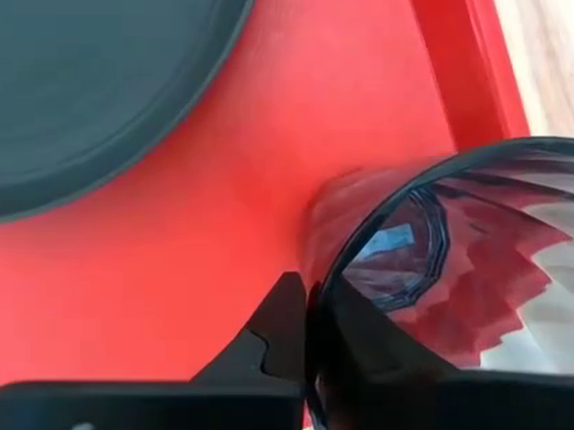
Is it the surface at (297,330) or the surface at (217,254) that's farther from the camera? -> the surface at (217,254)
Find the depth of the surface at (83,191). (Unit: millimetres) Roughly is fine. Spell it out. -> one hundred seventy-seven millimetres
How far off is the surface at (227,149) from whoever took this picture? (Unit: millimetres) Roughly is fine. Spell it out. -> one hundred ninety-two millimetres
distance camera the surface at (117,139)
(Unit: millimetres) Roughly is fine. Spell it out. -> one hundred eighty-one millimetres
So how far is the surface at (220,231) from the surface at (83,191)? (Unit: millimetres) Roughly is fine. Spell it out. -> sixty-one millimetres
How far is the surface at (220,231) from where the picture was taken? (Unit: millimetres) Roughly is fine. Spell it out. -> one hundred ninety-nine millimetres
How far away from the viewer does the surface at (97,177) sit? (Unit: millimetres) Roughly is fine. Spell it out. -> one hundred eighty millimetres
